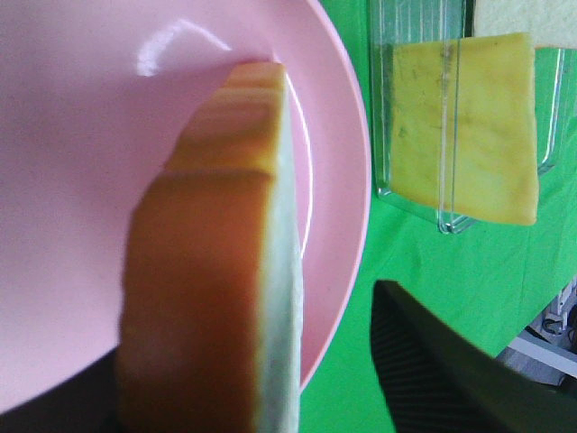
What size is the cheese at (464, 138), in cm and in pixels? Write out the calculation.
Actual span ≈ 7.9 cm
Edges: (464, 39), (464, 214)
Apparent span = 214 - 39 = 175 px
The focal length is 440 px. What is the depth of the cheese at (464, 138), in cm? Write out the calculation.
Depth = focal length · actual span / apparent span = 440 · 7.9 / 175 = 19.9 cm
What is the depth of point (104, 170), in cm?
14.7
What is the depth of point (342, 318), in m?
0.260
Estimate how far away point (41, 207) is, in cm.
13.7
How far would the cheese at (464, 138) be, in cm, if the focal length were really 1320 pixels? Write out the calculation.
Depth = focal length · actual span / apparent span = 1320 · 7.9 / 175 = 59.6 cm
